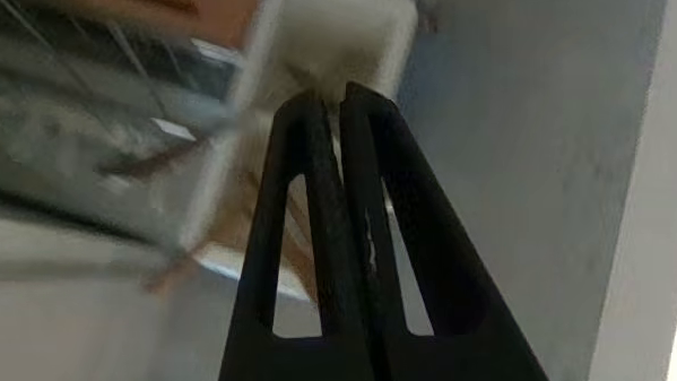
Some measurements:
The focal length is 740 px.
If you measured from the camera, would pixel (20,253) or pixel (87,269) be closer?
Pixel (20,253).
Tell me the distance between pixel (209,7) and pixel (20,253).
17.3 cm.
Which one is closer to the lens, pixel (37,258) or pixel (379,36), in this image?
Pixel (37,258).
